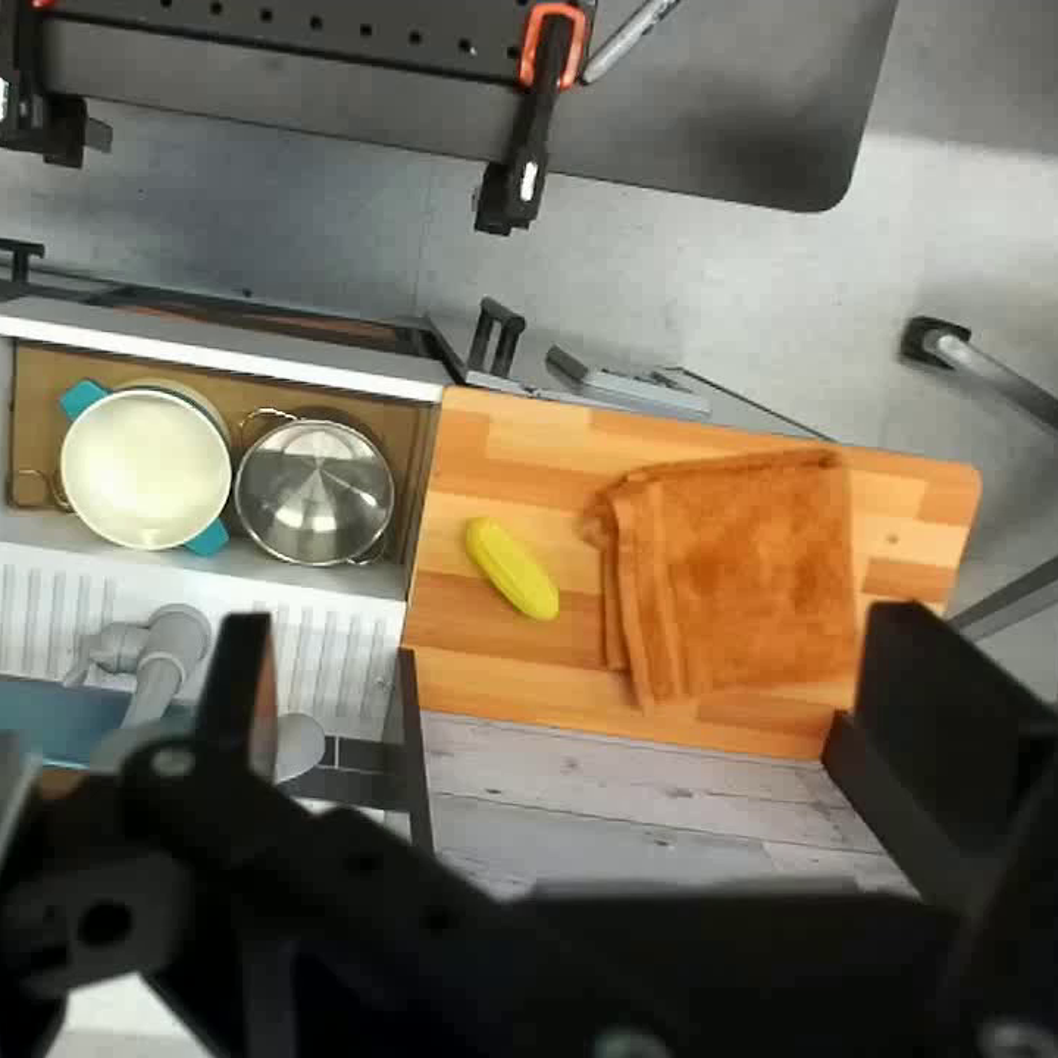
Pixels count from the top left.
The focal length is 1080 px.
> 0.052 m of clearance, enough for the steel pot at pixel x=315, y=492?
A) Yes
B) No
B) No
